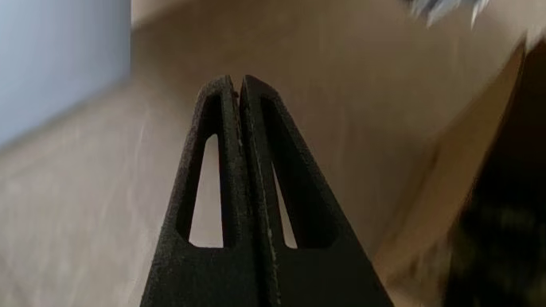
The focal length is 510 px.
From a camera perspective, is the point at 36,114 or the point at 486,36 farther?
the point at 486,36

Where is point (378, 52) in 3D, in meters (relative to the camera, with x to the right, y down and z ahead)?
(0.291, -0.289, 1.501)

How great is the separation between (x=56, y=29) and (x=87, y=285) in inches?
20.54

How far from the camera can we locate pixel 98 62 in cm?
108.7

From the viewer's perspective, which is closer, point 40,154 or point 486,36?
point 40,154

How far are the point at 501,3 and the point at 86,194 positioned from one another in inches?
55.31

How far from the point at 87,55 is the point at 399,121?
0.816m

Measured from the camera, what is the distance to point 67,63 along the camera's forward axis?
39.99 inches

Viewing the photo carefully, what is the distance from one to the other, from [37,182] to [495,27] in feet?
4.601

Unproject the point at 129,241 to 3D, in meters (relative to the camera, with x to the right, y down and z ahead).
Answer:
(-0.315, 0.191, 1.095)

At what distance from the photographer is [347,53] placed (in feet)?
4.843

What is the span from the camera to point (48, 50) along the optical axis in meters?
0.944

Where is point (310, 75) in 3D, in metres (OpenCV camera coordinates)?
(0.095, -0.212, 1.411)

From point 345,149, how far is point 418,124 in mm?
227

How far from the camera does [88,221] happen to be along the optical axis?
108.8 cm

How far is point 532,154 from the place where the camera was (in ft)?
4.418

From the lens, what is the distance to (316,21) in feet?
4.936

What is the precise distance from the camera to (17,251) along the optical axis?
1018 millimetres

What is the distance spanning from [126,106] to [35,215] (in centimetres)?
34.2

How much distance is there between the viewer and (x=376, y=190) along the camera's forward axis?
129.2 centimetres

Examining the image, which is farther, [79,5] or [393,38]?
[393,38]
